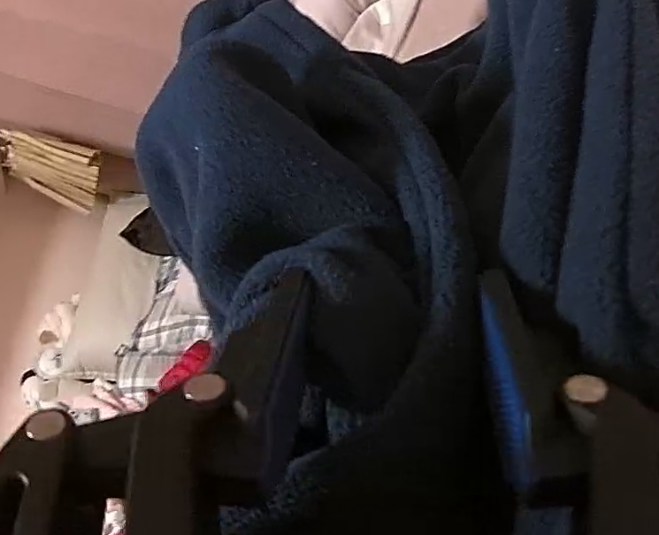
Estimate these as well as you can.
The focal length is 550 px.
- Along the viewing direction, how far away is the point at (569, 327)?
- Approx. 0.10 meters
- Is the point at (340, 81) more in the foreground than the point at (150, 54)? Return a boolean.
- True
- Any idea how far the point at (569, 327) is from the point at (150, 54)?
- Approx. 1.73 meters
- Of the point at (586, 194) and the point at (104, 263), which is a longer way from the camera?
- The point at (104, 263)
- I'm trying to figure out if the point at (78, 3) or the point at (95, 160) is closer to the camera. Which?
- The point at (78, 3)
